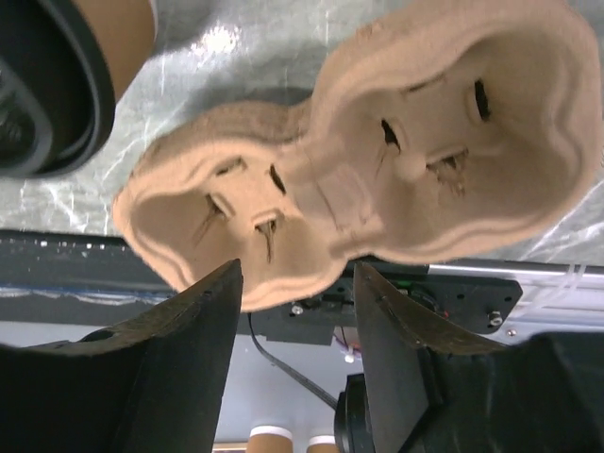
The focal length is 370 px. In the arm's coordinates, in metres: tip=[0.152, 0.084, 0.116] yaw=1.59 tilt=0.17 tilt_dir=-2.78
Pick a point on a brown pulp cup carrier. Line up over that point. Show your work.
Brown pulp cup carrier: pixel (444, 141)
Going straight down, the gripper lands at: (302, 217)
Offset right in the image ≈ 0.068 m
Offset up in the image ≈ 0.021 m
Image right, in the arm's axes = (cos(yaw), sin(yaw)) = (cos(1.59), sin(1.59)) = (-0.019, 1.000)
Image up, in the arm's axes = (-sin(yaw), cos(yaw)) = (-1.000, -0.019)
Move = offset right × image right + offset up × image up = 0.068 × (-0.019, 1.000) + 0.021 × (-1.000, -0.019) = (-0.022, 0.068) m
Goal = tip + move = (0.152, 0.084) + (-0.022, 0.068) = (0.130, 0.152) m
Length of the move = √((-0.022)² + 0.068²) = 0.071 m
Lined up before the move (within 0.02 m)? 0.071 ≥ 0.02, so no
